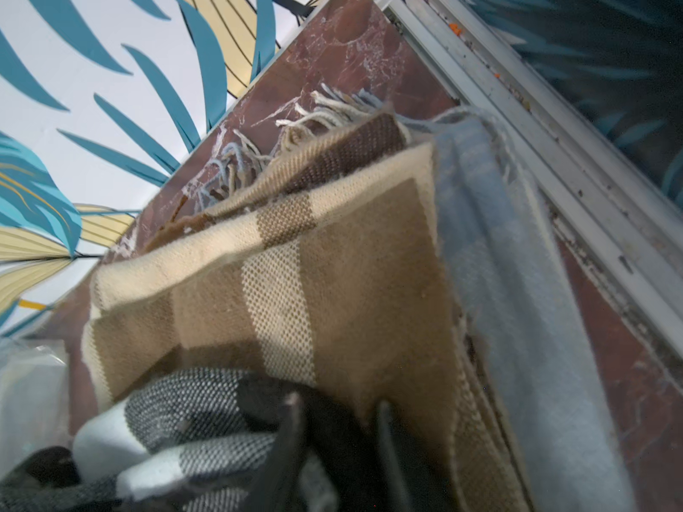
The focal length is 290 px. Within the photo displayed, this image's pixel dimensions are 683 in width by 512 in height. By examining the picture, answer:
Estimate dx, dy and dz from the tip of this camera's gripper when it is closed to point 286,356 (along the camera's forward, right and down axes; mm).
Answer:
(21, -22, -12)

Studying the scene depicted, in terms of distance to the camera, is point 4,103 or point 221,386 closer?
point 221,386

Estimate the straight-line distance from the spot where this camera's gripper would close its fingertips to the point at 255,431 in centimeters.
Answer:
4.0

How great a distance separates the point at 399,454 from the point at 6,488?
20.3cm

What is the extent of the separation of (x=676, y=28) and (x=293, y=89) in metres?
0.238

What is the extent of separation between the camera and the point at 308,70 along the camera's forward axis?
257 millimetres

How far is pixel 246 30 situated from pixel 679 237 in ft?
1.206

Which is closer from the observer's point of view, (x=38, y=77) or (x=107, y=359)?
(x=107, y=359)

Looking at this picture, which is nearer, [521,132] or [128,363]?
[128,363]

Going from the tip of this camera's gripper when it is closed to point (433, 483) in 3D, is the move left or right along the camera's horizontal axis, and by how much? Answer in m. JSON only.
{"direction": "right", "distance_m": 0.020}

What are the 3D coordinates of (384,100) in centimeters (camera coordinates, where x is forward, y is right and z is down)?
(21.3, 3.2, -10.8)

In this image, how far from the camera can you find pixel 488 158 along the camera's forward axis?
0.133m

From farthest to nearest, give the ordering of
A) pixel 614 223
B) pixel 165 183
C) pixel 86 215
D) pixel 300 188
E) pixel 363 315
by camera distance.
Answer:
pixel 86 215
pixel 165 183
pixel 614 223
pixel 300 188
pixel 363 315

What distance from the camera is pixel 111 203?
37.8 cm

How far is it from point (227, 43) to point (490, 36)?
0.243 metres

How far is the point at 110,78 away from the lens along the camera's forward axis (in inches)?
10.59

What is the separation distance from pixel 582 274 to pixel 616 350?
35 mm

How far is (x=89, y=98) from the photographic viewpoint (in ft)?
0.902

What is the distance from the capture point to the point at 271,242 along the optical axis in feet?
0.449

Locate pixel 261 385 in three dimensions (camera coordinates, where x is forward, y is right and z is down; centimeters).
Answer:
(11.4, -3.2, 4.7)

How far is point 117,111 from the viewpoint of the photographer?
294 mm

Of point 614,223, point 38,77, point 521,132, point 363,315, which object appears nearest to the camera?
point 363,315

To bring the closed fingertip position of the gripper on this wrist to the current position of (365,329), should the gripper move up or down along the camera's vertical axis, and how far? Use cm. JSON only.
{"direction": "up", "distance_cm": 2.6}

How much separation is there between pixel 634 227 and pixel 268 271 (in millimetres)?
213

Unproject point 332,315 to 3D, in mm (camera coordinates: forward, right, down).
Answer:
(106, -3, 20)

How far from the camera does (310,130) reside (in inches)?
9.44

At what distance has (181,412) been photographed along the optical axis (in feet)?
0.411
